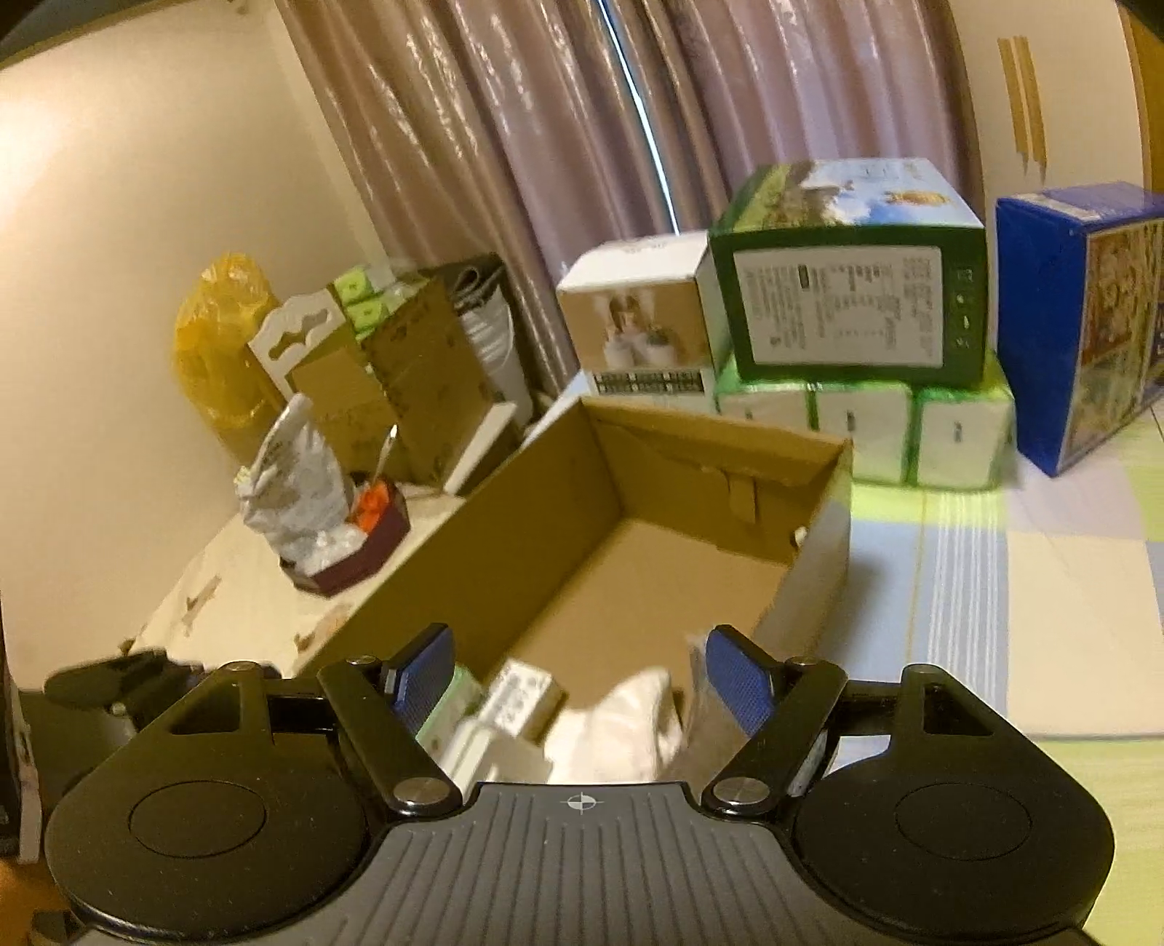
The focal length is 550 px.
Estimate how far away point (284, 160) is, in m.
1.370
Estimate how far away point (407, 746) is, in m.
0.067
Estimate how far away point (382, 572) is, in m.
1.012
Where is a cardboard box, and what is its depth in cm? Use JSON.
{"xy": [632, 530], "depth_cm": 47.4}
